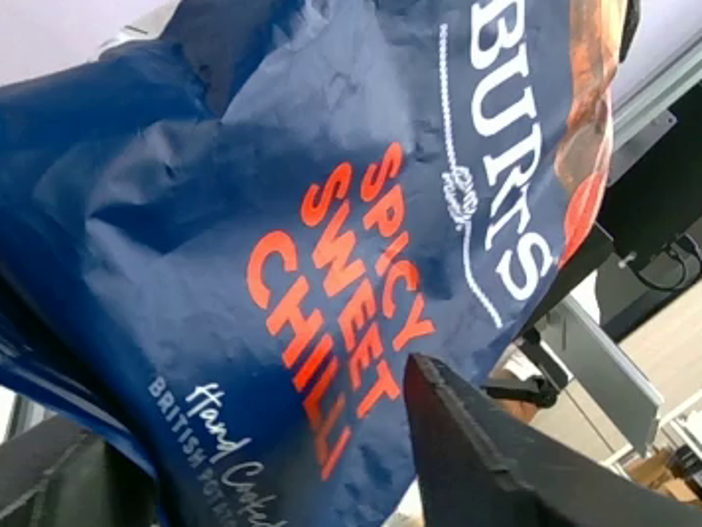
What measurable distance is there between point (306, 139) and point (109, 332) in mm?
42

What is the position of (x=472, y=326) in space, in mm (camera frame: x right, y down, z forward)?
(26, 13, 166)

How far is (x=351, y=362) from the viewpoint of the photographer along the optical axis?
13.5cm

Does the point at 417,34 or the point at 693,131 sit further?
the point at 693,131

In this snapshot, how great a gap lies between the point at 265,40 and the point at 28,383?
0.187 ft

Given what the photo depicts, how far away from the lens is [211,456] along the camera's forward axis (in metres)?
0.113

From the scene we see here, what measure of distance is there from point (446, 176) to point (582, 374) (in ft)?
3.189

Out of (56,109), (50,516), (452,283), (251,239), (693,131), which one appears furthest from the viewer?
(693,131)

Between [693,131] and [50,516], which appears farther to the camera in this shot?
[693,131]

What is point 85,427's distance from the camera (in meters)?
0.101

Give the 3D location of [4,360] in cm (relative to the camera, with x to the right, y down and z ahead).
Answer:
(-4.2, 1.2, 9.0)

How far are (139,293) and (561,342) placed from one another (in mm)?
1062

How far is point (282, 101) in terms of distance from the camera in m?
0.112

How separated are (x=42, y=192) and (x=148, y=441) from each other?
3.9cm

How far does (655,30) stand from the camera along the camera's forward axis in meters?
0.840

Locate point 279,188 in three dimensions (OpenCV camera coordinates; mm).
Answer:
(-11, -11, 115)

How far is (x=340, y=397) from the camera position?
0.134 metres

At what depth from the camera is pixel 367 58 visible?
0.127 m

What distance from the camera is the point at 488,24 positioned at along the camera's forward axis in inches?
5.96

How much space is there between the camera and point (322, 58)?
4.64 inches

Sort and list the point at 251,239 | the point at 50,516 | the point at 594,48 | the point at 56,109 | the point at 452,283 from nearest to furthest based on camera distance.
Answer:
the point at 50,516 < the point at 56,109 < the point at 251,239 < the point at 452,283 < the point at 594,48

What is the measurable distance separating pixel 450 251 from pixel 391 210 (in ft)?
0.077

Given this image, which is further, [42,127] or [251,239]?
[251,239]
